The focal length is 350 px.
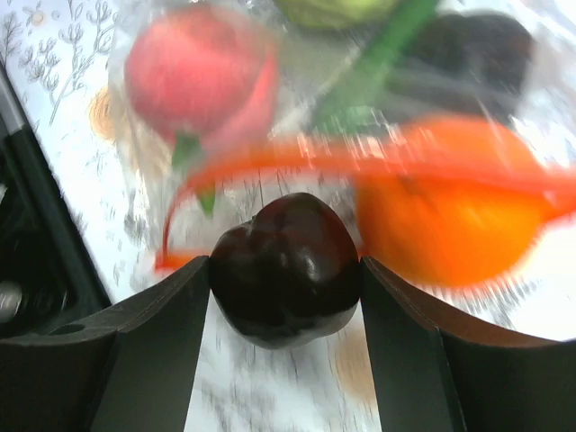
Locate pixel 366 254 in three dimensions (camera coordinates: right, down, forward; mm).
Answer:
(38, 17, 173)

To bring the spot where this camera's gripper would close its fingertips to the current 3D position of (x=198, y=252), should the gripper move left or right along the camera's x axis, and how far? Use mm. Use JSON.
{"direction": "left", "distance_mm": 51}

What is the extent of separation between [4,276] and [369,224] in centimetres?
22.2

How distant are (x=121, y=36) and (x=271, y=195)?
0.492ft

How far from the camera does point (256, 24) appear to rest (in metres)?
0.221

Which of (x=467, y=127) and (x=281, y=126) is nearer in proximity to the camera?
(x=467, y=127)

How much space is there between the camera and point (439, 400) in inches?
2.75

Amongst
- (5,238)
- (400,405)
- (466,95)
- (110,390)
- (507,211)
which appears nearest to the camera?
(110,390)

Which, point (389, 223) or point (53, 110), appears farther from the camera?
point (53, 110)

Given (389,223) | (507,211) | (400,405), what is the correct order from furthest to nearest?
(389,223) → (507,211) → (400,405)

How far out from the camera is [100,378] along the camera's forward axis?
0.202ft

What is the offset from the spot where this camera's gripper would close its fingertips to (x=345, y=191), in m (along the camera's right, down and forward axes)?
(0.033, -0.035, 0.050)

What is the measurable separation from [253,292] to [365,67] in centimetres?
15.3

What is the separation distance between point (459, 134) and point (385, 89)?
0.257 feet

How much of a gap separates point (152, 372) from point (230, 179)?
0.452 ft

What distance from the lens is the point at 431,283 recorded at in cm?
14.5

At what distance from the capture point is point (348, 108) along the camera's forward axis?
0.205 metres

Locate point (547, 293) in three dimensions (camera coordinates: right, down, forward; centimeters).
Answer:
(13.3, 3.8, 17.9)

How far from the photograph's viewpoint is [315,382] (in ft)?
0.616

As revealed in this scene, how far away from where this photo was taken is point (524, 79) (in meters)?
0.195

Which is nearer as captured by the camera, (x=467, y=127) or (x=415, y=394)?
(x=415, y=394)

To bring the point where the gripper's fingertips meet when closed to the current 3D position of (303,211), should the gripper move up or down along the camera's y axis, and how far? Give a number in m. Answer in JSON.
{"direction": "up", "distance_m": 0.023}

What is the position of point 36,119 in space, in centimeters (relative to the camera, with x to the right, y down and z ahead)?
(-16.7, -6.7, 23.1)

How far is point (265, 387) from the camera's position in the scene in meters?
0.191

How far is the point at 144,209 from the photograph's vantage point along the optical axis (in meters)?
0.213

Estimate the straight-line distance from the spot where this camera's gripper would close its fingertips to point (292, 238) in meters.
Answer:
0.027

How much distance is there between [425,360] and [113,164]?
210 millimetres
